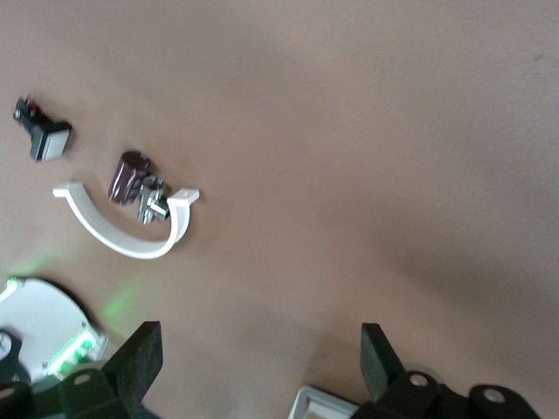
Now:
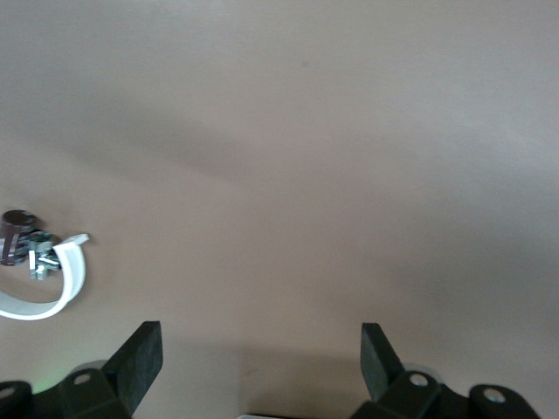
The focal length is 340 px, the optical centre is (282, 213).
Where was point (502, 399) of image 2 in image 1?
on the gripper
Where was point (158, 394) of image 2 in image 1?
[230, 345]
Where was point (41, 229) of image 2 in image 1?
[154, 174]
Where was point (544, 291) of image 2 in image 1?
out of view
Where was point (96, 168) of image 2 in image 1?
[225, 127]
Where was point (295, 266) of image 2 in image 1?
[415, 280]
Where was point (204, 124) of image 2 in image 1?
[367, 105]
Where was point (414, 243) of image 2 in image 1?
out of view
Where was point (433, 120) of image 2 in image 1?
out of view
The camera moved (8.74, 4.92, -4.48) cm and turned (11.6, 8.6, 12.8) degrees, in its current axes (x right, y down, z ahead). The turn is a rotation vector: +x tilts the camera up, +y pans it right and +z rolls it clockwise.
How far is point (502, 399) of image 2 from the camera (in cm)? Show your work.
Match in image 1: it moves with the camera, so can't triangulate
Estimated depth ≈ 9.4 cm
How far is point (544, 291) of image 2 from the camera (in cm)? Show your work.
Match in image 1: out of view, so can't triangulate
Estimated depth ≈ 36.8 cm
